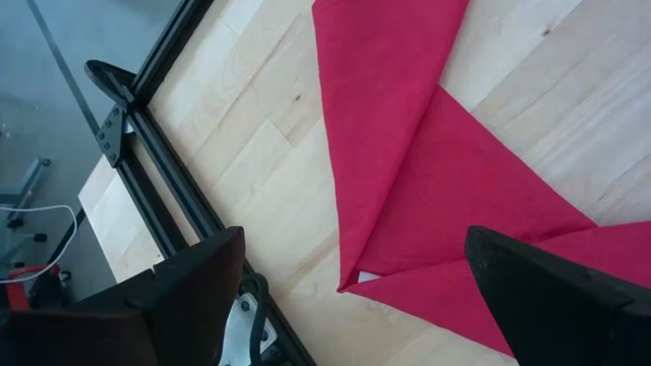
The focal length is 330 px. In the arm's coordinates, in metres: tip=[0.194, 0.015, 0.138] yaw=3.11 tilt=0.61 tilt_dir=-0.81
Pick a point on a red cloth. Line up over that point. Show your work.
Red cloth: at (430, 178)
Where the gripper would land: (431, 223)
Gap right in the image ≈ 0.000 m
Gap up in the image ≈ 0.034 m
Image right, in the arm's axes = (cos(yaw), sin(yaw)) = (cos(3.11), sin(3.11)) = (-1.000, 0.032)
Image up, in the arm's axes = (-sin(yaw), cos(yaw)) = (-0.032, -1.000)
Move = gap right × image right + gap up × image up = 0.000 × (-1.000, 0.032) + 0.034 × (-0.032, -1.000) = (-0.001, -0.034) m
Goal = tip + move = (0.194, 0.015) + (-0.001, -0.034) = (0.193, -0.019) m
Distance to move = √((-0.001)² + (-0.034)²) = 0.034 m
Lined up before the move (within 0.02 m)? 0.034 ≥ 0.02, so no
